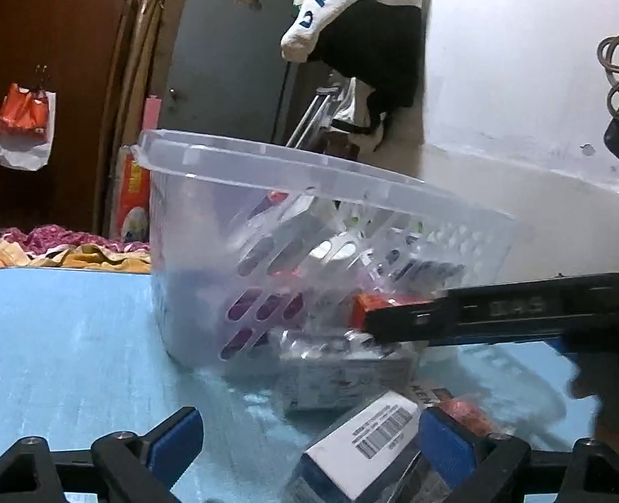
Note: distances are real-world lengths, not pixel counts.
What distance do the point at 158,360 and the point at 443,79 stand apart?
4.160 feet

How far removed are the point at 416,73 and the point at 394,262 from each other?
1261 millimetres

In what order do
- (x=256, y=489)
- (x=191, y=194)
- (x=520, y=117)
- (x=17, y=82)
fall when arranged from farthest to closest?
(x=17, y=82) → (x=520, y=117) → (x=191, y=194) → (x=256, y=489)

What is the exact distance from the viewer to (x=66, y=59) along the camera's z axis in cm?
176.8

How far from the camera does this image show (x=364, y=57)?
120.2cm

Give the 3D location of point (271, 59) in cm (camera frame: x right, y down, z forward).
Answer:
(-24.3, -126.8, 252.0)

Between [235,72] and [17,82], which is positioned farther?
[235,72]

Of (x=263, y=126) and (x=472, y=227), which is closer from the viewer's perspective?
(x=472, y=227)

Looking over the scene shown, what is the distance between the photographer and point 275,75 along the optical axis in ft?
8.44

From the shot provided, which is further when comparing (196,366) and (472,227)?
(472,227)

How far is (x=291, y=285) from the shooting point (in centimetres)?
22.8

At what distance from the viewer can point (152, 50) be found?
228.1 centimetres

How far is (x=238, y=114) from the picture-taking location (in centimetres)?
256.6

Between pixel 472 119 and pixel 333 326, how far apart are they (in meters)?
1.05

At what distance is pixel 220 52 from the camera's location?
2367 millimetres

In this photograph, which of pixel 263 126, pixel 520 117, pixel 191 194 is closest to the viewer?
pixel 191 194

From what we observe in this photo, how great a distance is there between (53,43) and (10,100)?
0.37m

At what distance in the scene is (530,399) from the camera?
0.29 metres

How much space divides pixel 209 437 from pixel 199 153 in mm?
134

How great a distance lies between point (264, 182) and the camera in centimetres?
18.8

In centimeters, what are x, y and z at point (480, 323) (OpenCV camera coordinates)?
(7.2, 2.8, 16.2)

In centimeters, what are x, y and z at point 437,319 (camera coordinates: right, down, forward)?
(5.7, 2.9, 17.6)

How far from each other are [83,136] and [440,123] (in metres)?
1.77
